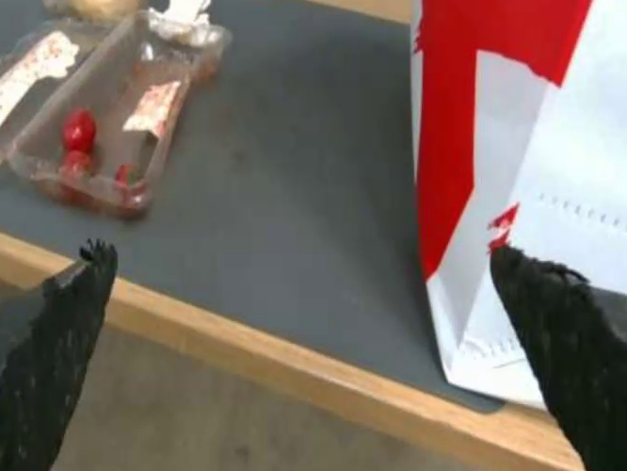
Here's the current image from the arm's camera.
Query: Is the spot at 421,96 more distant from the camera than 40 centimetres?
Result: No
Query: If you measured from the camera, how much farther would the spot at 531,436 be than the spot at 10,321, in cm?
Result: 17.8
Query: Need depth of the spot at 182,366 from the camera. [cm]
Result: 116.0
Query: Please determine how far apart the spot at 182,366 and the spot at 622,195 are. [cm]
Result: 110.0
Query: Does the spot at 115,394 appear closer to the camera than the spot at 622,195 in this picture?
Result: No
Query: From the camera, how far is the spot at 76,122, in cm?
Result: 32.6
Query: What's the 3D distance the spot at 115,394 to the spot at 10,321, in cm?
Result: 112.9
